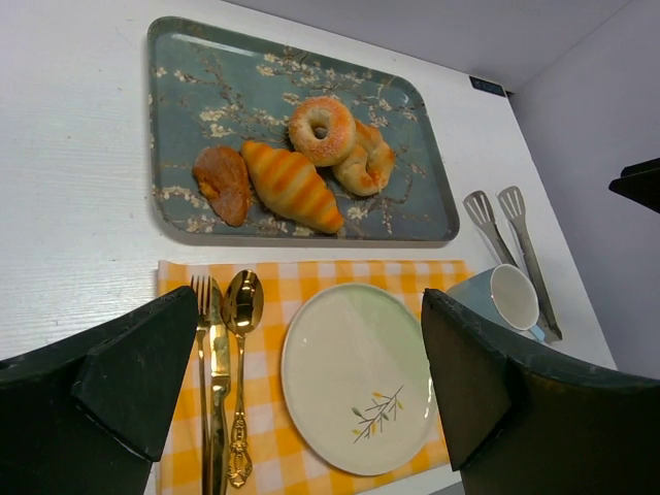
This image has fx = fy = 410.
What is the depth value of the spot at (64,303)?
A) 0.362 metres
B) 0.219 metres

A) 0.362 metres

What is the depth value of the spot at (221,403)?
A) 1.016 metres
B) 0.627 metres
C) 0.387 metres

C) 0.387 metres

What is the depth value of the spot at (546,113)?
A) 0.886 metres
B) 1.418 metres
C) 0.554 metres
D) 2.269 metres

A) 0.886 metres

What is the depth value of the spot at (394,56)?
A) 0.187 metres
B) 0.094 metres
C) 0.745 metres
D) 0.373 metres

C) 0.745 metres

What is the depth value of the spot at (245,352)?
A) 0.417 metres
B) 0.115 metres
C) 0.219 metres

A) 0.417 metres

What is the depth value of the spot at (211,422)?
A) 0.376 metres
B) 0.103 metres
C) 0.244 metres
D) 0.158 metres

A) 0.376 metres

